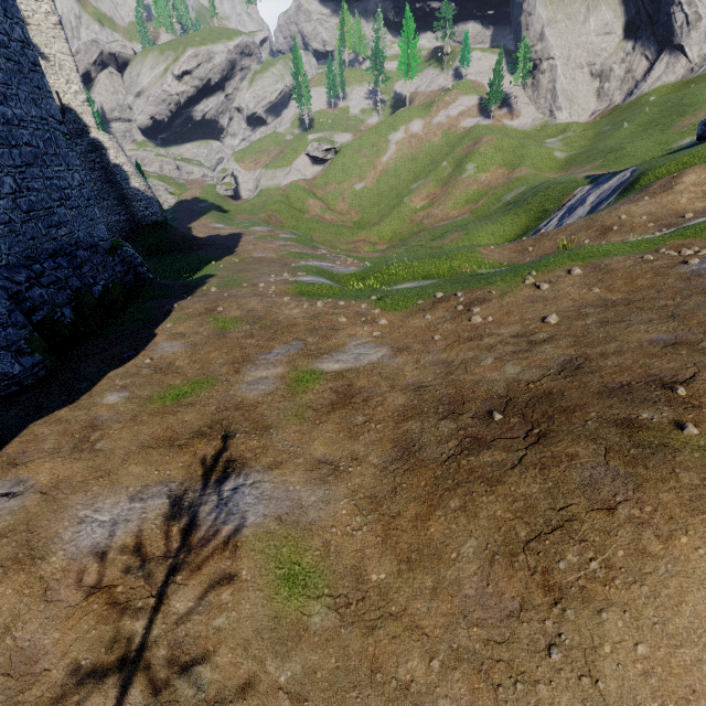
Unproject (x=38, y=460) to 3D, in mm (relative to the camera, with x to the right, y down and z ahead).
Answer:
(-6392, 2183, 7164)

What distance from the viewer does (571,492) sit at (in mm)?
4367

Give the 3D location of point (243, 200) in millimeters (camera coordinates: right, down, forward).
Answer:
(-23534, -32758, 75688)

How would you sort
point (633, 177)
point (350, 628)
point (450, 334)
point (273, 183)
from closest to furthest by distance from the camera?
point (350, 628)
point (450, 334)
point (633, 177)
point (273, 183)

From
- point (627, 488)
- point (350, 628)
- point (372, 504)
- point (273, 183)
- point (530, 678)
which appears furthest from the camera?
point (273, 183)

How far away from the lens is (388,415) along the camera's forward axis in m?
7.41

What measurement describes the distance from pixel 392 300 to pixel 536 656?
1125 centimetres

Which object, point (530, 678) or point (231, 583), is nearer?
point (530, 678)

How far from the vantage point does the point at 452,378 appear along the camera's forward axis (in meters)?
7.80

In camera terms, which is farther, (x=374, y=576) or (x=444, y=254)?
(x=444, y=254)

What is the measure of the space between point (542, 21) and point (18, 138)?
3441 inches

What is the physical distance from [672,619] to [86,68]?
116 m

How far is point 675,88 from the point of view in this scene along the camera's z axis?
53375mm

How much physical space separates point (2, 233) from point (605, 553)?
16.7m

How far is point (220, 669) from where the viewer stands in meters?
4.28

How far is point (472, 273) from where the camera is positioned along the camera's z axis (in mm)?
17031

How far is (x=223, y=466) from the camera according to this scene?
6883mm

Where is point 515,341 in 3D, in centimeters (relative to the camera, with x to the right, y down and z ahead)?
(382, -27, 828)

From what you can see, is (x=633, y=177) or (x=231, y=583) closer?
(x=231, y=583)

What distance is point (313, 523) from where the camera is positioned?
5.64 m

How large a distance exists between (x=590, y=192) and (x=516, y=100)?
159ft

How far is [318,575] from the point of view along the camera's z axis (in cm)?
499

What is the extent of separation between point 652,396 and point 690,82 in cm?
7701
